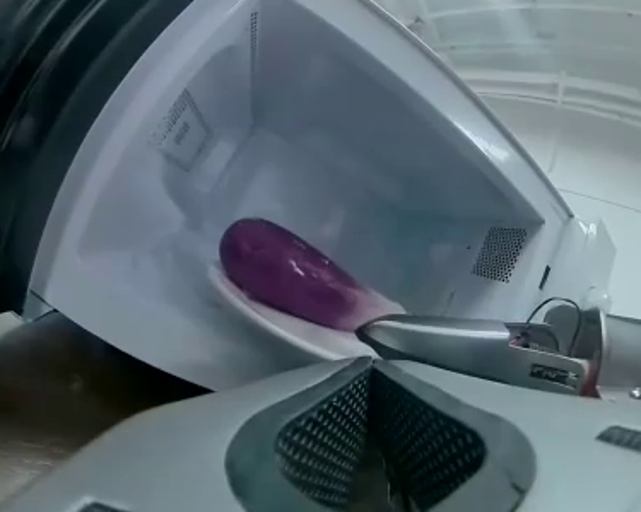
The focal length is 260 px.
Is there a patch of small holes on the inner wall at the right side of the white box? Yes, there is.
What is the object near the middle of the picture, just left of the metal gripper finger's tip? A purple eggplant.
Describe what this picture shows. A robot gripper is reaching into an open white microwave-like box, where a purple eggplant rests on a pale plate.
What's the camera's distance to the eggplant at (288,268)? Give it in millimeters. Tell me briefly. It's roughly 149 millimetres from the lens.
